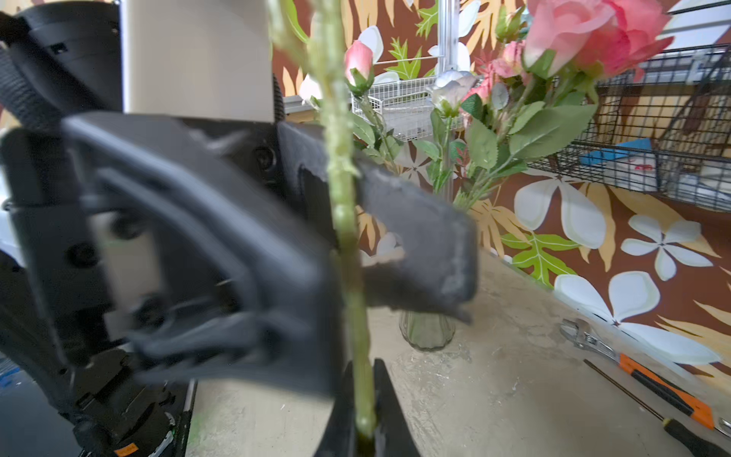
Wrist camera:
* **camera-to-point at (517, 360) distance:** 43.1 cm
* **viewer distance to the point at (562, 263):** 54.6 cm
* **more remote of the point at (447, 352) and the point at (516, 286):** the point at (516, 286)
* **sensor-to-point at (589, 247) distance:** 48.8 cm
